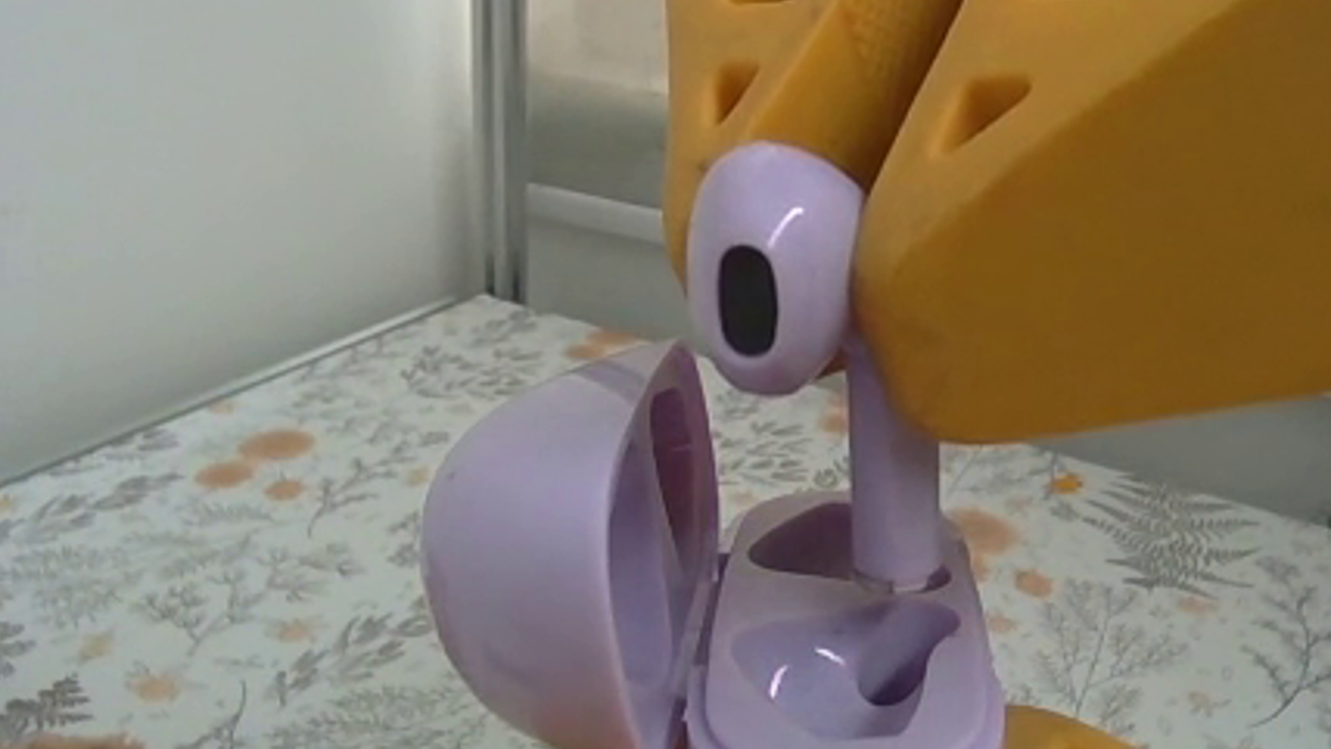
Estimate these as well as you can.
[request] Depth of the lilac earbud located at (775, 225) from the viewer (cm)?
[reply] Somewhere near 7 cm.
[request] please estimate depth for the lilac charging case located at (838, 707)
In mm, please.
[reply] 78 mm from the camera.
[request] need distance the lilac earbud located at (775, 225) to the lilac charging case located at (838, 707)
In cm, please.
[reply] Straight line: 3 cm.
